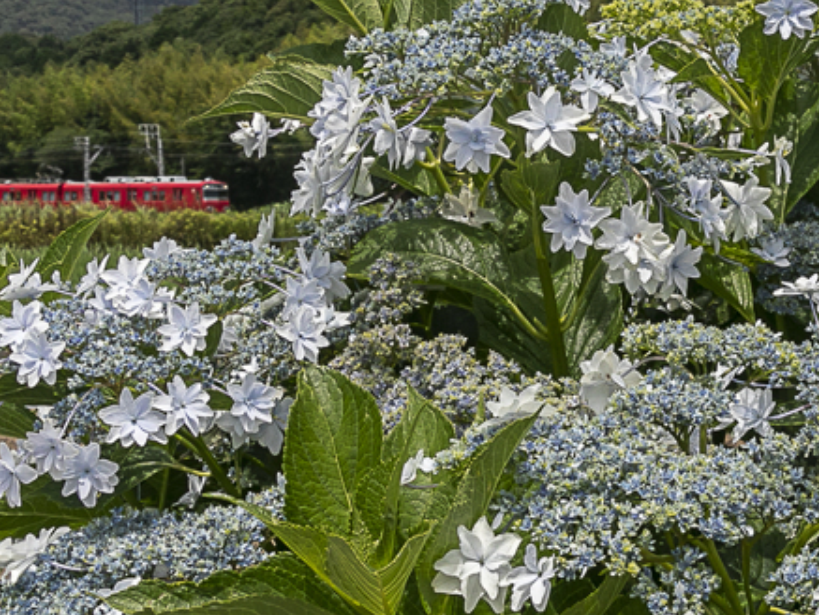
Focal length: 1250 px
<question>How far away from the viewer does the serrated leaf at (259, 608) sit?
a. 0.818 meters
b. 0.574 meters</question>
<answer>b.</answer>
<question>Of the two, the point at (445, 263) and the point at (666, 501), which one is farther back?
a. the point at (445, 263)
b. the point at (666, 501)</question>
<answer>a.</answer>
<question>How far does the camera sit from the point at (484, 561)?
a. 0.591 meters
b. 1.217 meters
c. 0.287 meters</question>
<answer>a.</answer>
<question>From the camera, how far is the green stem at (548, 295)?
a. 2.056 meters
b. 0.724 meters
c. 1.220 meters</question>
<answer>b.</answer>
